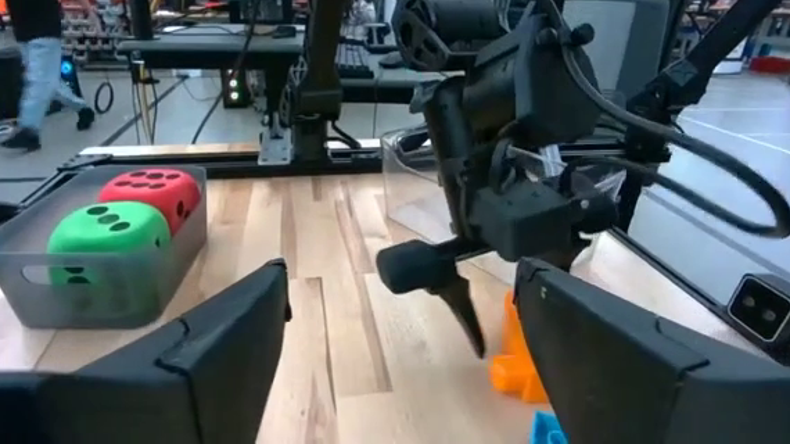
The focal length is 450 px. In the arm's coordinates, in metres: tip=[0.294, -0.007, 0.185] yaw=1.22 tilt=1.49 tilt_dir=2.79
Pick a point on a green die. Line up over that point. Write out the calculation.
Green die: at (118, 226)
Going straight down, the gripper lands: below the picture
Gap right in the picture ≈ -0.221 m
Gap up in the picture ≈ 0.246 m
Picture right, in the arm's axes = (cos(yaw), sin(yaw)) = (cos(1.22), sin(1.22)) = (0.344, 0.939)
Picture up, in the arm's axes = (-sin(yaw), cos(yaw)) = (-0.939, 0.344)
Move = gap right × picture right + gap up × picture up = -0.221 × (0.344, 0.939) + 0.246 × (-0.939, 0.344) = (-0.307, -0.123) m
Goal = tip + move = (0.294, -0.007) + (-0.307, -0.123) = (-0.013, -0.130) m
Length of the move = √((-0.307)² + (-0.123)²) = 0.331 m
Lined up to begin with (within 0.02 m)? 0.331 ≥ 0.02, so no
